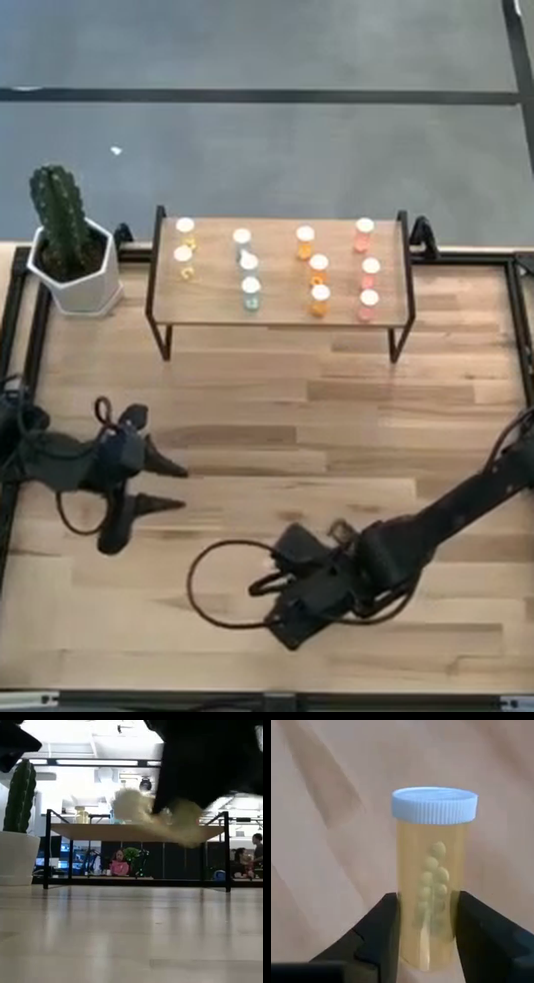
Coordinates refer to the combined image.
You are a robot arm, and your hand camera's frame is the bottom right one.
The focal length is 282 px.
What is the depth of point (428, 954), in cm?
9.5
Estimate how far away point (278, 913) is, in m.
0.193
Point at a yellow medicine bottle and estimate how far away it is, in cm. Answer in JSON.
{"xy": [432, 876], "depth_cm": 8.9}
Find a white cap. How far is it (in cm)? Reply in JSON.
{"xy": [434, 802], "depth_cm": 8.0}
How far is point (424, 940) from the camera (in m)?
0.094
